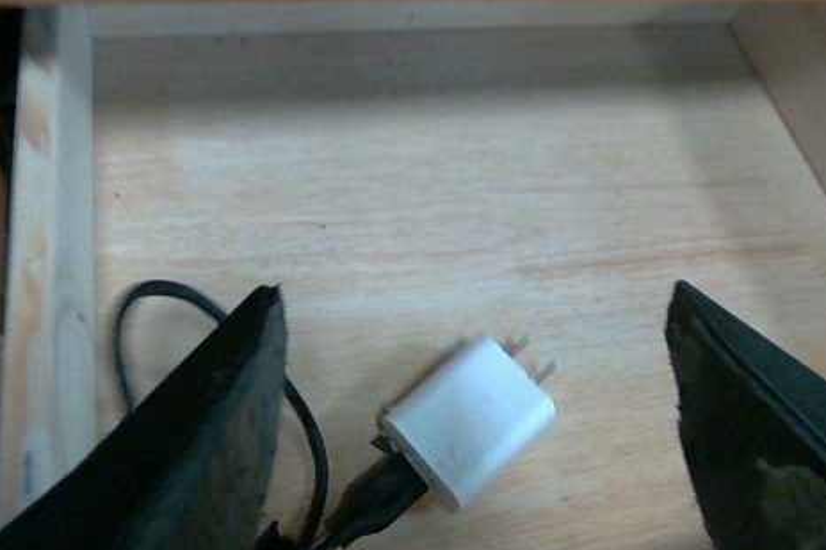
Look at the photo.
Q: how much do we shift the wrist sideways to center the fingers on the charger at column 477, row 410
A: About 0.8 inches right, I think.
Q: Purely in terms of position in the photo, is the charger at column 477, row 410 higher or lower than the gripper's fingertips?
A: The charger at column 477, row 410 is lower in the photo.
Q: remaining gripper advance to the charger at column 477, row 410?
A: It's 3.7 inches.
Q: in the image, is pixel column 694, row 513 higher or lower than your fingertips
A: Pixel column 694, row 513 is lower in the image.
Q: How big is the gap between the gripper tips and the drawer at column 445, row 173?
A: Around 8.6 inches to the drawer.
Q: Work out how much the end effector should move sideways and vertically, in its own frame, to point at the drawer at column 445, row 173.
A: Move 0.5 inches right and 3.5 inches down.
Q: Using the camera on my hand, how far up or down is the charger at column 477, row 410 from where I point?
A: The charger at column 477, row 410 is 4.8 inches down.
